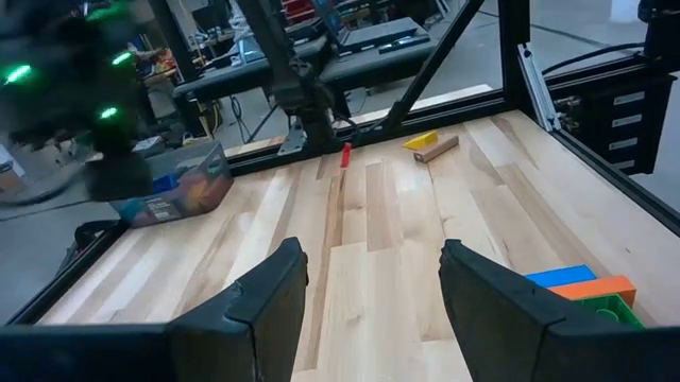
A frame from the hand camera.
Question: how much further does the gripper need to advance to be level with the orange bar
Answer: 11.3 cm

Question: My fingers vs the orange bar: how far apart, left to right?
Answer: right by 18.3 cm

Question: Teleop check: in the wrist view, should I jog up or down to line up with the orange bar, and how far?
Answer: down by 9.1 cm

